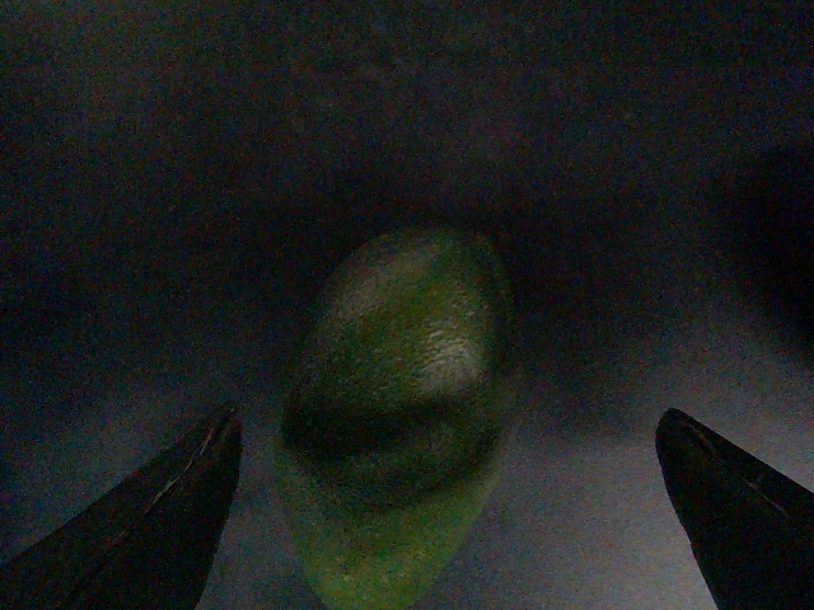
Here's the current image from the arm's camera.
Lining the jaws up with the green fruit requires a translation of 1.0 centimeters left and 0.7 centimeters up.
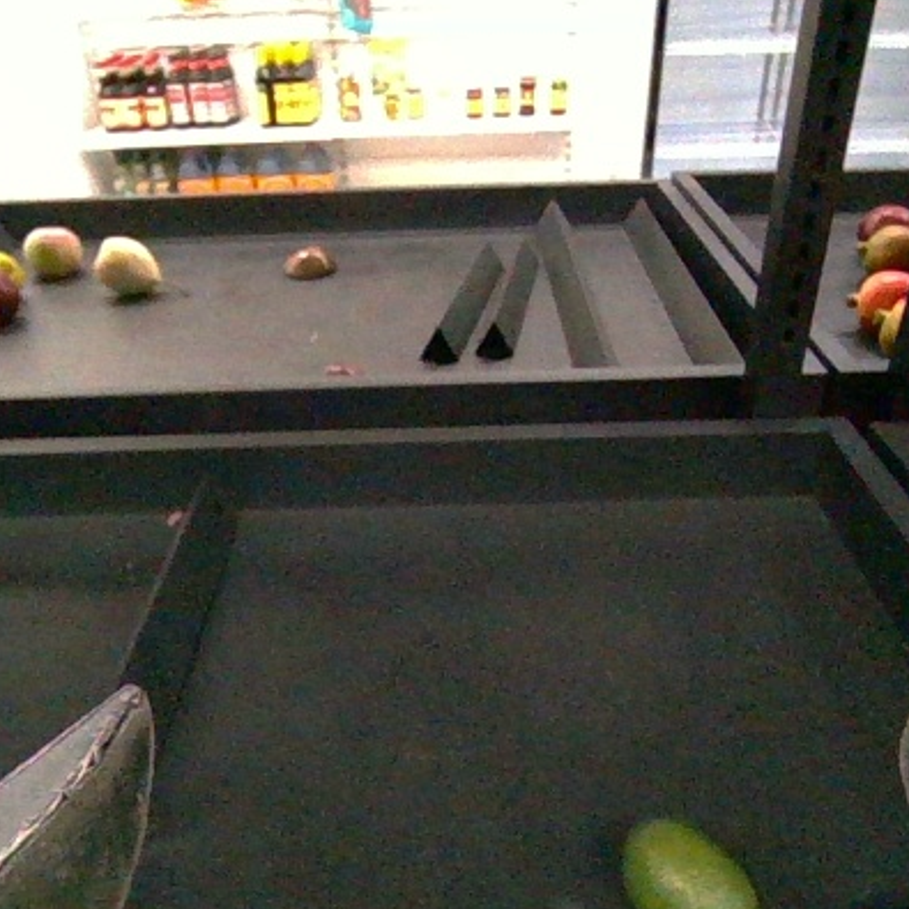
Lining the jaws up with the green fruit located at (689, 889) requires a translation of 11.6 centimeters right and 33.7 centimeters down.
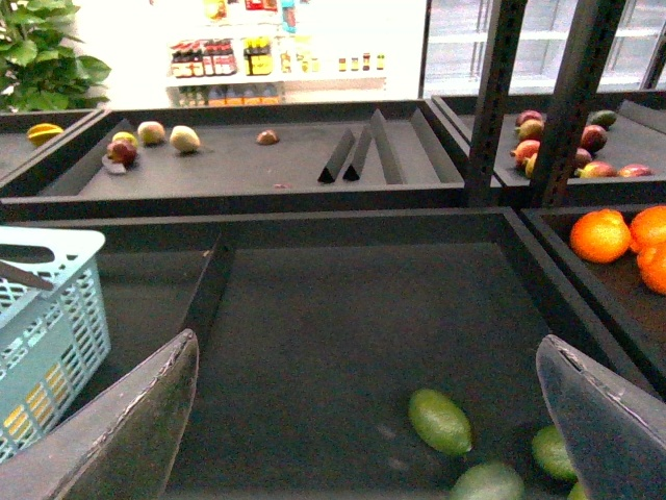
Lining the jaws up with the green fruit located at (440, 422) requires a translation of 11.5 centimeters right and 33.6 centimeters down.
